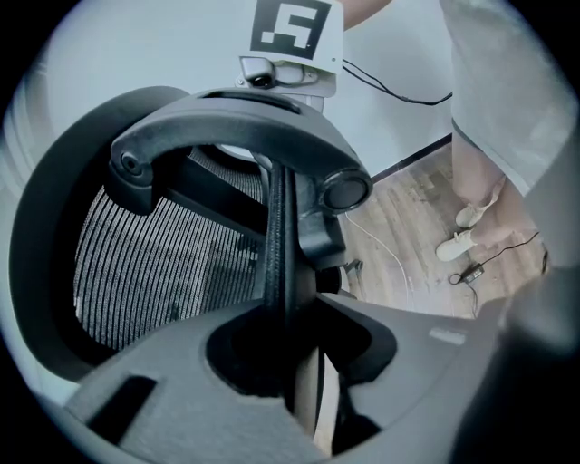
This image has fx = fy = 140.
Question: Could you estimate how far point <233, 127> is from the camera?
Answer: 51 millimetres

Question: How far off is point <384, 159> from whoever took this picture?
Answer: 807 millimetres

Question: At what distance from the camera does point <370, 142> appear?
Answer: 730 millimetres

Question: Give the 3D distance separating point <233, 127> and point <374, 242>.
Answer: 1023 millimetres

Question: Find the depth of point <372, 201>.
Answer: 962 millimetres

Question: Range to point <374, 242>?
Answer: 867 millimetres

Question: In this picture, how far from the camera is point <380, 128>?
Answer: 642 millimetres

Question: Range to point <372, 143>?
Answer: 732 millimetres

